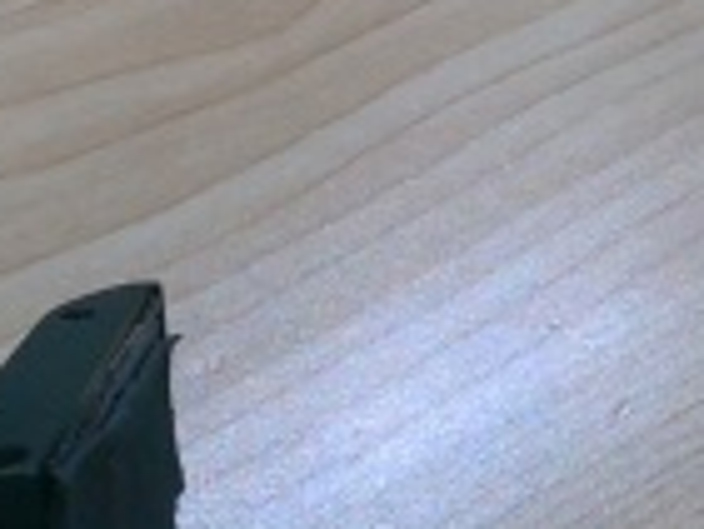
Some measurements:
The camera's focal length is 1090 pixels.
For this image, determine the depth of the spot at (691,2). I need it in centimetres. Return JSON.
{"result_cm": 20.0}

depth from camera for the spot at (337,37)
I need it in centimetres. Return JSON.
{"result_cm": 17.9}

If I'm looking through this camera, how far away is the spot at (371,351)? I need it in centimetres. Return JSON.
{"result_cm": 14.6}

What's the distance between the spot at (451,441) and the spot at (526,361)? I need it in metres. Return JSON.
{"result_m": 0.017}

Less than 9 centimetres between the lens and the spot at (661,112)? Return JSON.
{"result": false}

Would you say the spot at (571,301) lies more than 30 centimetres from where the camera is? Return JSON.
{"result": false}

